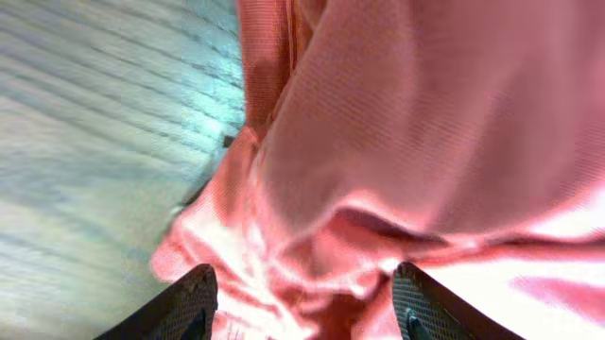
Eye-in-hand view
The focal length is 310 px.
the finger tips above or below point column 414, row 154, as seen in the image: Below
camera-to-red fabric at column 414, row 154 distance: 4 inches
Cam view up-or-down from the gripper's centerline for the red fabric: Up
